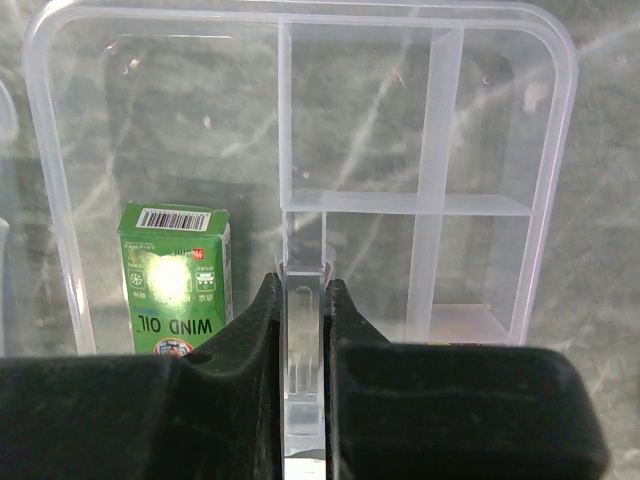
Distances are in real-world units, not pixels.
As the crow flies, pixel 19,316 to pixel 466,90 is 196 millimeters.
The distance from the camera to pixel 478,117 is 138 millimeters.
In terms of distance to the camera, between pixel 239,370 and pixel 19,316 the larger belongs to pixel 19,316.
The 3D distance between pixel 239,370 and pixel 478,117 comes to 120 millimeters.
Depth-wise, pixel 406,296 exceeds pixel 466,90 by 23 millimeters.
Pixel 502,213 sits 143 millimeters from the camera.
